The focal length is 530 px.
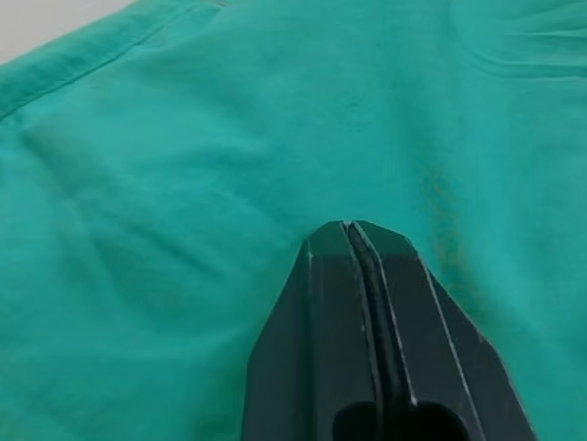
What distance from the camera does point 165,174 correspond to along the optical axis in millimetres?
96

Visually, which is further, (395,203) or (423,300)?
(395,203)

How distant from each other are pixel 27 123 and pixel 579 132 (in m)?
0.115

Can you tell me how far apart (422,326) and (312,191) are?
4.3 centimetres

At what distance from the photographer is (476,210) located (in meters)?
0.104

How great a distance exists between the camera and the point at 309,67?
113mm

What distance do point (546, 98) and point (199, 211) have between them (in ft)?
0.274

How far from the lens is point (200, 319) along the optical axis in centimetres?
8.8

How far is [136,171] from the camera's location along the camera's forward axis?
0.310ft

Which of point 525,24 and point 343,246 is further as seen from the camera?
point 525,24

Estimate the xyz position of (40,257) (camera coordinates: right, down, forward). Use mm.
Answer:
(-41, 6, 86)

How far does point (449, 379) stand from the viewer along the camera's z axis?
0.197ft

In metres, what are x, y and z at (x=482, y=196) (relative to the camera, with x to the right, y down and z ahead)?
(0.038, -0.005, 0.106)

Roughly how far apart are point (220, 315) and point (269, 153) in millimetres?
33

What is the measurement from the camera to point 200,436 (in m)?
0.080

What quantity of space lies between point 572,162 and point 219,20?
3.21 inches

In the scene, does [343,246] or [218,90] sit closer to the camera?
[343,246]

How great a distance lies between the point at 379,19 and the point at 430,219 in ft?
0.164

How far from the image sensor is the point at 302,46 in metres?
0.114

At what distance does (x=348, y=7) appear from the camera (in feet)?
0.393

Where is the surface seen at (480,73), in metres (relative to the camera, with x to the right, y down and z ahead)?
(0.044, -0.034, 0.122)
